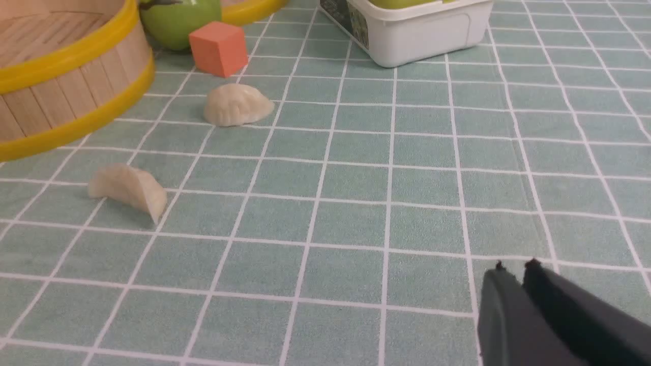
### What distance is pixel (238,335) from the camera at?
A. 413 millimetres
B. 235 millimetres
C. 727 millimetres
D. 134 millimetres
B

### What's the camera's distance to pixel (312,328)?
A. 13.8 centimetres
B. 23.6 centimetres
B

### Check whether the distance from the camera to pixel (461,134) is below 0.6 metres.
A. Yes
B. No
A

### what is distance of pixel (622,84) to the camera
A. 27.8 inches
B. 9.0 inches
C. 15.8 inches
C

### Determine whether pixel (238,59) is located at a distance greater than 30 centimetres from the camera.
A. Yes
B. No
A

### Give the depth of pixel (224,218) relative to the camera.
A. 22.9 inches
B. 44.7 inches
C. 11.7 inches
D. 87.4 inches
C

